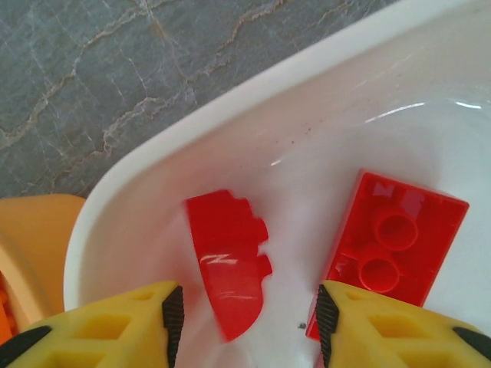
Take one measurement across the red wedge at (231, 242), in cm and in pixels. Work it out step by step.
True size ≈ 4.9 cm
Endpoints: (218, 191), (252, 324)
Apparent size = √((252 − 218)² + (324 − 191)²) = 137 px
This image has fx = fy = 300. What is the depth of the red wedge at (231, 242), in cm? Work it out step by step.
Depth = focal length × true size / apparent size = 300 × 4.9 / 137 = 10.7 cm
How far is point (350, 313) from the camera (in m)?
0.068
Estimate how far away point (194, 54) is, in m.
0.132
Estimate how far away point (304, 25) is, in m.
0.119
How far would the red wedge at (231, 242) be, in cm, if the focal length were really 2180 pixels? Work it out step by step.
Depth = focal length × true size / apparent size = 2180 × 4.9 / 137 = 78.0 cm
